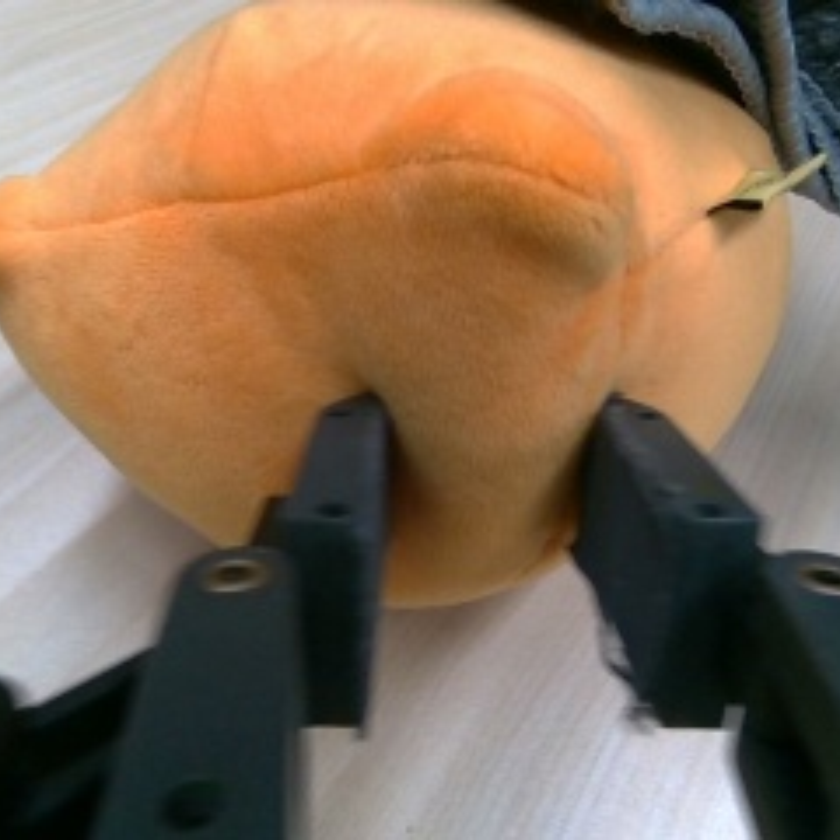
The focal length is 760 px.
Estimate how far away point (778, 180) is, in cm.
12.4
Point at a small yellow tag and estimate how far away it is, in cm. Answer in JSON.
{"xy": [761, 183], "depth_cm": 11.8}
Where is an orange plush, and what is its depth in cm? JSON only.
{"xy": [390, 194], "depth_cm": 10.0}
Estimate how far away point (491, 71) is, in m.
0.094
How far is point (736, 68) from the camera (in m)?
0.122
